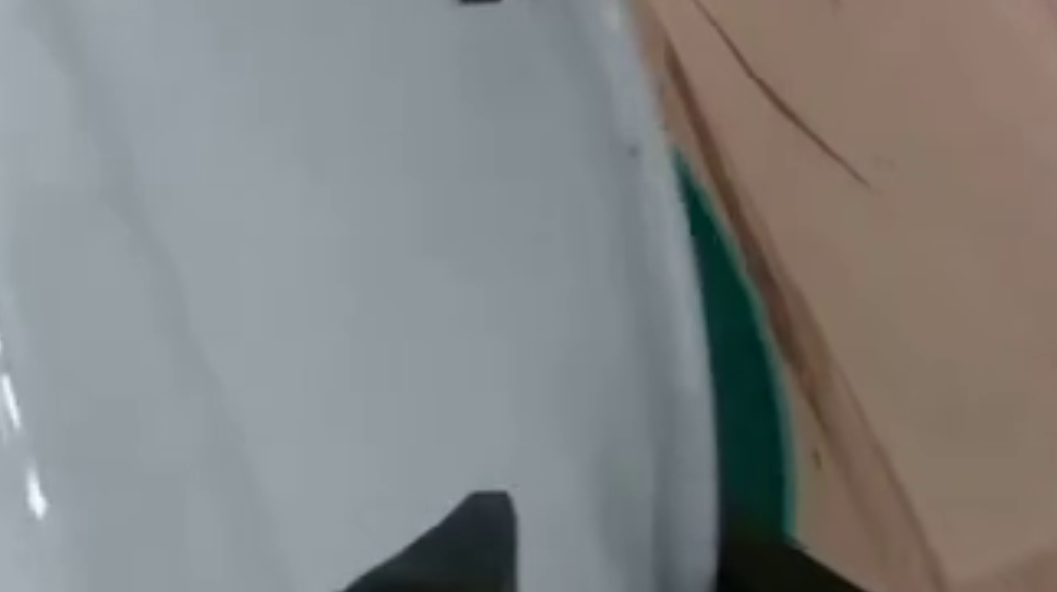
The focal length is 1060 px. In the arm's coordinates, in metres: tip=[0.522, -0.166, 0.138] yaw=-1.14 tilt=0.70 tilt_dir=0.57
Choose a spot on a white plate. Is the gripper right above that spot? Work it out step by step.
White plate: pixel (253, 273)
Where the gripper would land: (561, 548)
Error right in the image ≈ -0.046 m
Error up in the image ≈ 0.049 m
Image right, in the arm's axes = (cos(yaw), sin(yaw)) = (cos(-1.14), sin(-1.14)) = (0.418, -0.909)
Image up, in the arm's axes = (-sin(yaw), cos(yaw)) = (0.909, 0.418)
Move = error right × image right + error up × image up = -0.046 × (0.418, -0.909) + 0.049 × (0.909, 0.418) = (0.025, 0.062) m
Target = tip + move = (0.522, -0.166) + (0.025, 0.062) = (0.547, -0.104) m
Distance to move = √(0.025² + 0.062²) = 0.067 m
Lined up (within 0.02 m)? 0.067 ≥ 0.02, so no
